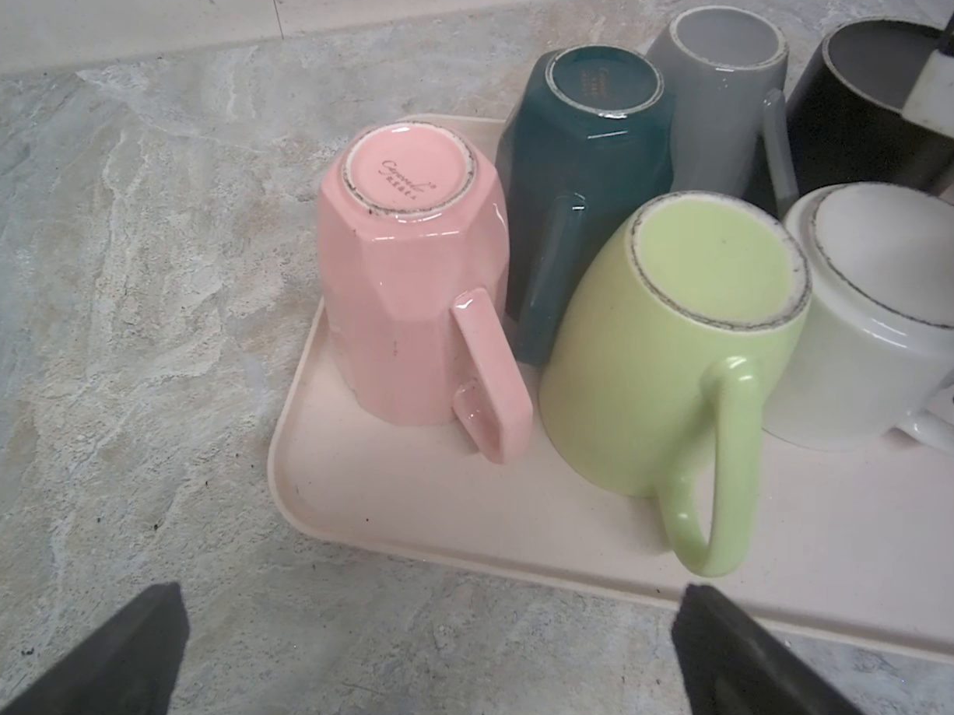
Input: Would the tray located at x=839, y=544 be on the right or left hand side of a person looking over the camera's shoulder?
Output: Right
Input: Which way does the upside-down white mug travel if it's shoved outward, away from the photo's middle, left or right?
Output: Right
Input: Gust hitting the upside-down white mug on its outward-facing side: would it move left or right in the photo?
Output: Left
